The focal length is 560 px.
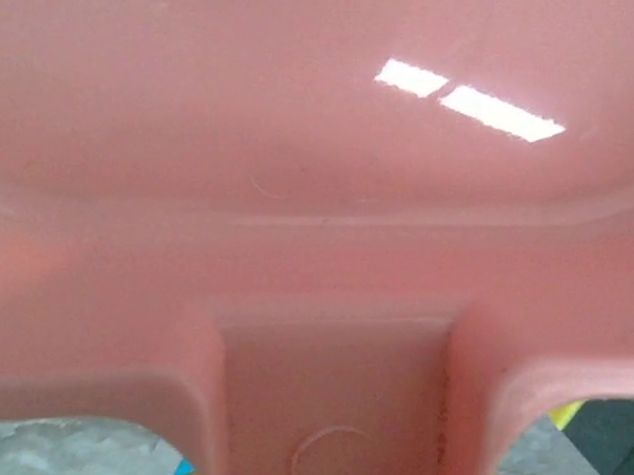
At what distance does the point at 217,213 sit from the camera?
76 mm

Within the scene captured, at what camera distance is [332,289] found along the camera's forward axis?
0.189 ft

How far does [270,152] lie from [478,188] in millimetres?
28

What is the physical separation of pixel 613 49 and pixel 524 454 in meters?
0.520

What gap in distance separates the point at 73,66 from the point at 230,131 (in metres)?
0.021

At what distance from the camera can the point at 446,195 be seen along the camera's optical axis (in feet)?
0.249

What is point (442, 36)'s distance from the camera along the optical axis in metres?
0.071

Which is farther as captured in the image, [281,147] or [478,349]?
[281,147]

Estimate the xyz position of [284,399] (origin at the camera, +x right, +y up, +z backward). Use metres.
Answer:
(-0.003, -0.016, -0.053)

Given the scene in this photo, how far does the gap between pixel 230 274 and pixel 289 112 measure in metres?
0.024

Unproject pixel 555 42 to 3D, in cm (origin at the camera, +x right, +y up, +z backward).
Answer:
(3.0, 2.4, -7.1)

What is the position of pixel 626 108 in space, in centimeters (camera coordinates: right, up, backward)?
(4.0, 1.7, -7.3)

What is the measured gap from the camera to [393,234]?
70mm

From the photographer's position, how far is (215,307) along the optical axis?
5.5 cm

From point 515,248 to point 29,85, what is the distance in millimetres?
63

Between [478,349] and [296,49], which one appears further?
[296,49]

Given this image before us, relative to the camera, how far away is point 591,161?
7.4cm

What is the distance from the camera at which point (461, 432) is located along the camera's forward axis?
2.03 inches

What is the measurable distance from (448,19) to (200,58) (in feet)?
0.102

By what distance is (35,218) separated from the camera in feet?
0.237

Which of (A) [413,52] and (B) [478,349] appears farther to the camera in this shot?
(A) [413,52]
